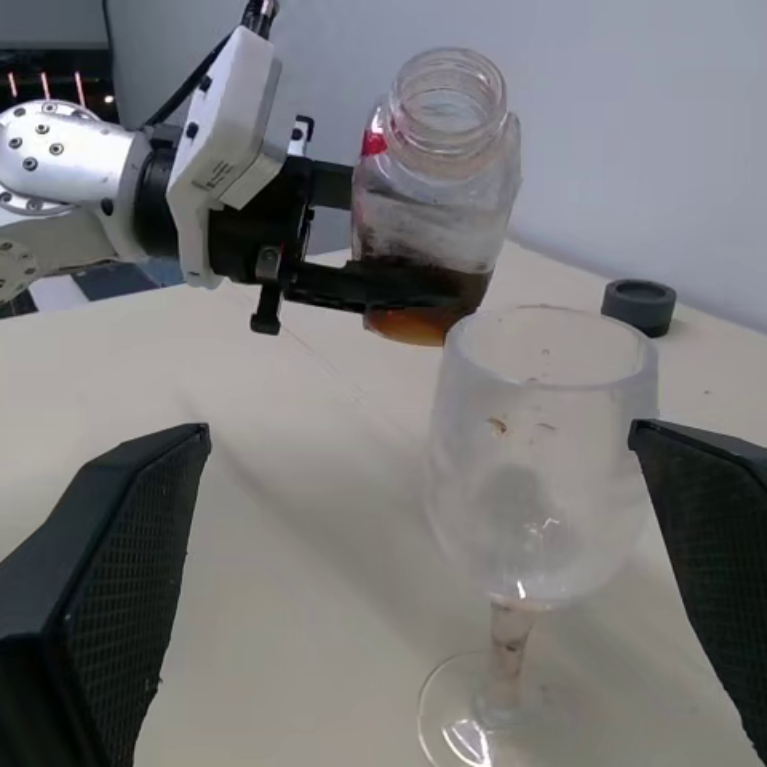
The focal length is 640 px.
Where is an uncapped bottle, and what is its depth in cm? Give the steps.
Pixel: (433, 190)
Edge pixels: (395, 338), (470, 51)
Size in pixels = √((470 − 395)² + (338 − 51)²) = 297 px
Actual size ≈ 11.9 cm
Depth = focal length × actual size ÷ size in pixels = 640 × 11.9 ÷ 297 = 25.6 cm
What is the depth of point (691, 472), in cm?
8.7
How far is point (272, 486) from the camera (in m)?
0.390
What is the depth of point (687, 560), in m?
0.087
